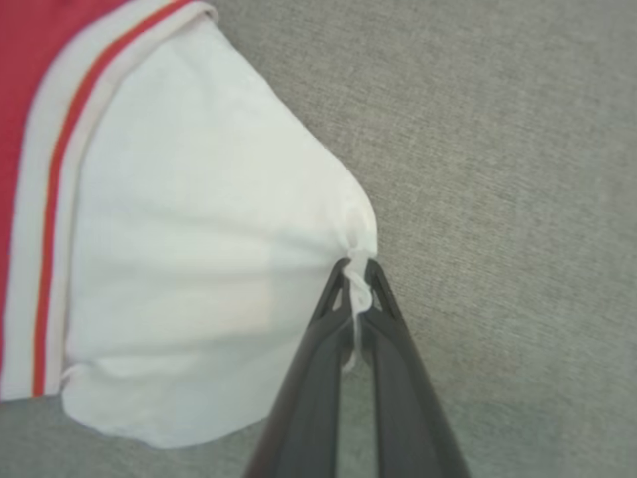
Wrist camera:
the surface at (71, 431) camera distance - 13 centimetres.
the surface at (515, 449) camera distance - 12 centimetres.
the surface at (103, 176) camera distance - 13 centimetres.
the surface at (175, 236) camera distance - 13 centimetres.
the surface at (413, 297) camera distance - 12 centimetres.
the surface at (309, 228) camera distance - 12 centimetres.
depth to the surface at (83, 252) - 13 centimetres.
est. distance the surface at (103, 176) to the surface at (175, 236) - 4 centimetres.
